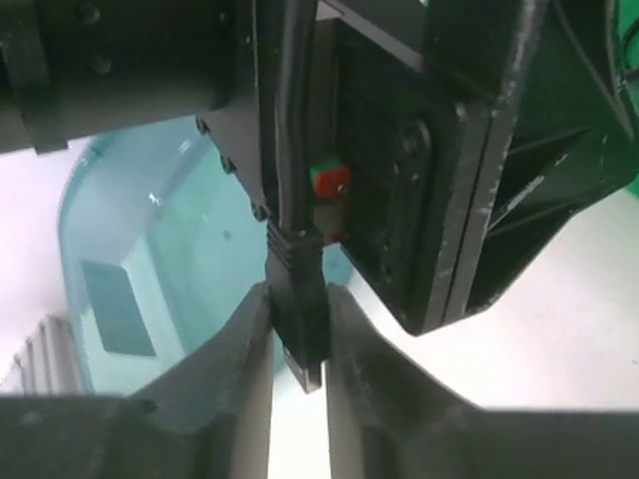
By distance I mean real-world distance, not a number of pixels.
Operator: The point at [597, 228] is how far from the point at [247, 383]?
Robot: 27.7 cm
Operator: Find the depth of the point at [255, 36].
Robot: 10.4 cm
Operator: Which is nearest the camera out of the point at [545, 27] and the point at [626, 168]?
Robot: the point at [545, 27]
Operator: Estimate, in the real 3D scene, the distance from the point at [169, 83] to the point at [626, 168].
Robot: 10.9 cm
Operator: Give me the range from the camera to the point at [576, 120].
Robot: 12.3 cm
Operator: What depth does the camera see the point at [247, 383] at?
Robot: 8.6 cm
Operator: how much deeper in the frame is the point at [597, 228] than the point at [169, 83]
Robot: 20.1 cm
